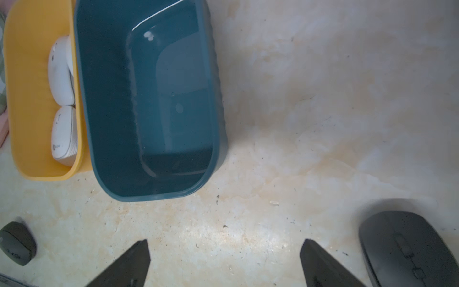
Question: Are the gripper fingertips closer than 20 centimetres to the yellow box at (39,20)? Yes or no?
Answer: No.

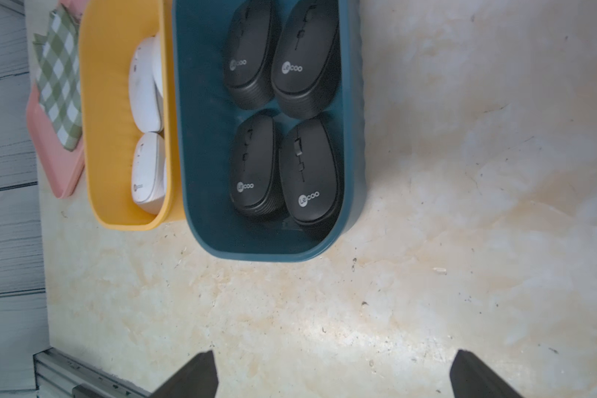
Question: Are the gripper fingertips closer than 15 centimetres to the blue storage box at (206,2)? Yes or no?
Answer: No.

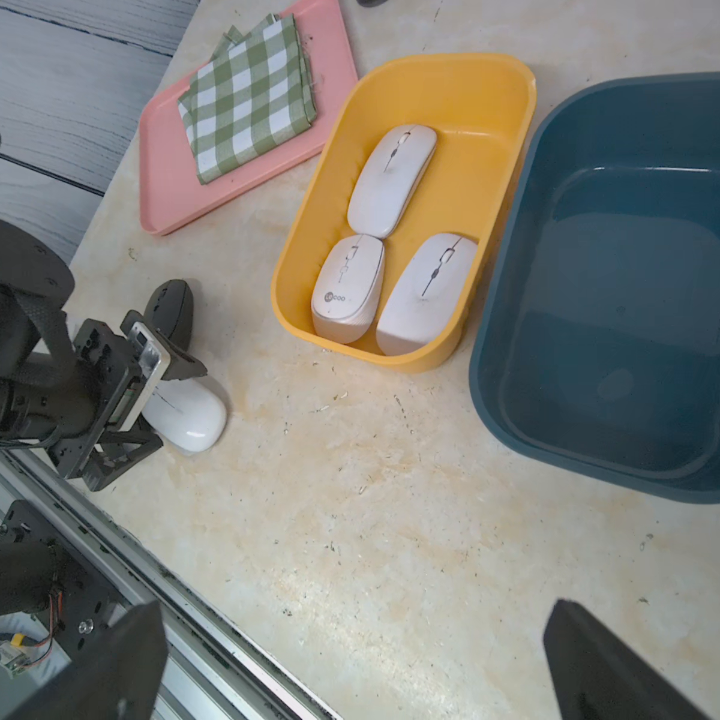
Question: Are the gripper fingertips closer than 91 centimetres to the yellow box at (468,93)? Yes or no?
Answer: Yes.

